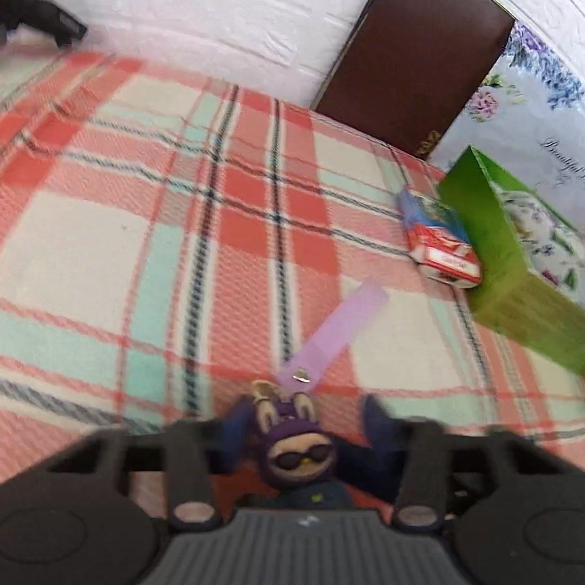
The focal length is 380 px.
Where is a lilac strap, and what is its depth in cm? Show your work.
Pixel: (336, 333)
Edge pixels: (319, 326), (345, 349)
Size in the image = √((345 - 319)² + (349 - 326)²) = 35 px
True size ≈ 2.0 cm
Depth = focal length · true size / size in the image = 380 · 2.0 / 35 = 21.7 cm
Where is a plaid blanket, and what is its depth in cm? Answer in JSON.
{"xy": [87, 242], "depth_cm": 17.4}
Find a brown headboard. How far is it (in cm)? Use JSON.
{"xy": [417, 64], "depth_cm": 36.8}
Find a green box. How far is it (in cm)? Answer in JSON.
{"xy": [519, 272], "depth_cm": 24.9}
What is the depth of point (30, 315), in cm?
13.9
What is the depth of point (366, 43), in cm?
35.0
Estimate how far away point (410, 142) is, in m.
0.456
